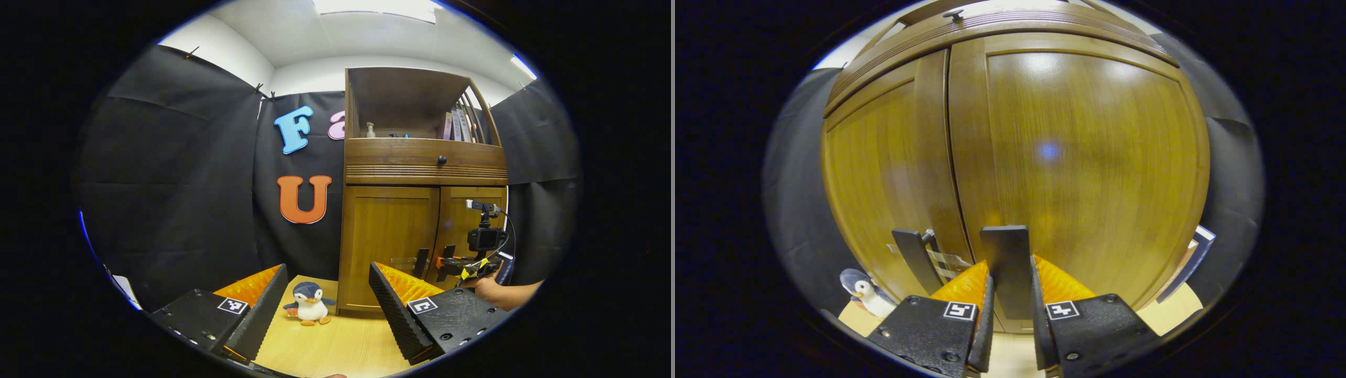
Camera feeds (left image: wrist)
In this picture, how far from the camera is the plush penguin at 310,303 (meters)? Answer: 0.412
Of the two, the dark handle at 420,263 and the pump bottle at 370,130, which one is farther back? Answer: pump bottle
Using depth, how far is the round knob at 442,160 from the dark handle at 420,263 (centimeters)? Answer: 32.3
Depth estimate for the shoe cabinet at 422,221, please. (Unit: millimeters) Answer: 406
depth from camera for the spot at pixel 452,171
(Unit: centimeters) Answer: 38.6
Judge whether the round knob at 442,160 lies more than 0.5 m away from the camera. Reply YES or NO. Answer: NO
